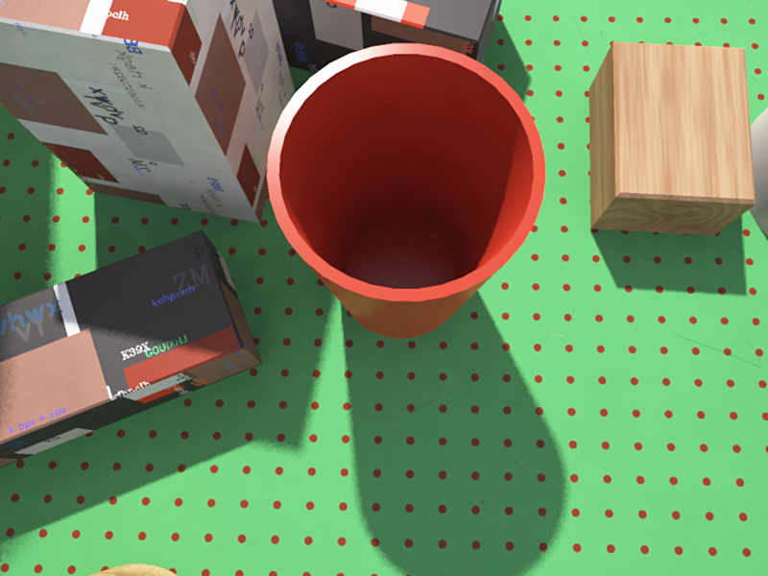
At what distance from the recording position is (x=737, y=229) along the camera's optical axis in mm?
284

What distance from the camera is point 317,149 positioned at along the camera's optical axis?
0.207 m

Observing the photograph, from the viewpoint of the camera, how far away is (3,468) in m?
0.264

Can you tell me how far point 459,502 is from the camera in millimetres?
259

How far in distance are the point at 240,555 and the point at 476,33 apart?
0.653ft

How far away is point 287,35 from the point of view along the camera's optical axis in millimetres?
281

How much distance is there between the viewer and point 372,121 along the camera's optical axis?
0.706 feet

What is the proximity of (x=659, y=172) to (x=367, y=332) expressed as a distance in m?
0.119

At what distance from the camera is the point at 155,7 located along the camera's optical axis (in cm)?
17.3

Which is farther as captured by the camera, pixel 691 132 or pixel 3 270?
pixel 3 270

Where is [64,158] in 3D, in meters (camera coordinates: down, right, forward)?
(-0.046, -0.114, 0.259)

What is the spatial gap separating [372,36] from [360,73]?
78 millimetres

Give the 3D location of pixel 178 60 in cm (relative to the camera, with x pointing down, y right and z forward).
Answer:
(-5.5, -5.0, 17.6)

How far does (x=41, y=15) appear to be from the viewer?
173mm

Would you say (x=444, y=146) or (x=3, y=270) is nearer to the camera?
(x=444, y=146)

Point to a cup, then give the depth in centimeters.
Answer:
[405,181], 25.3 centimeters

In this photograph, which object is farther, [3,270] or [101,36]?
[3,270]

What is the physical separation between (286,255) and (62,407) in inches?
3.81
